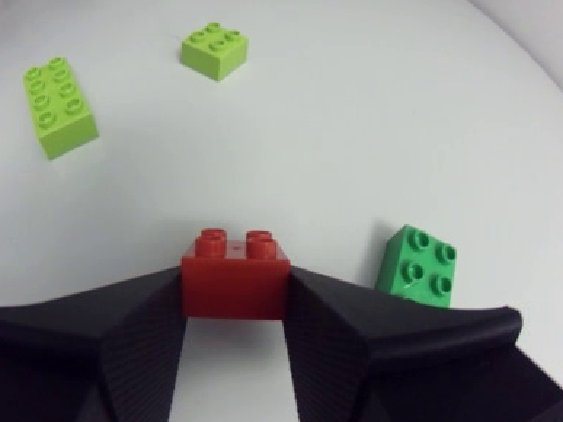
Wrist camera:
Roughly how much farther back than the red square plastic brick seen at [236, 274] is pixel [156, 210] in millimetres?
=> 43
Using depth, how far is pixel [156, 210] from the red square plastic brick seen at [236, 274] in millimetres?
=> 63
i need the depth for pixel [92, 264]
Use millimetres.
=> 124
Not the pixel distance, the real one: how far is pixel [9, 104] from pixel [300, 127] in millimetres?
=> 190
i need the depth for pixel [245, 45]
Use millimetres.
=> 192
Of the two, pixel [9, 104] and pixel [163, 395], which one is farther back?
=> pixel [9, 104]
Can you tell me which is farther away, pixel [447, 90] or pixel [300, 127]?
=> pixel [447, 90]
I need the actual distance from pixel [163, 395] to pixel [447, 90], not the on-screen one. Use millimetres.
=> 287
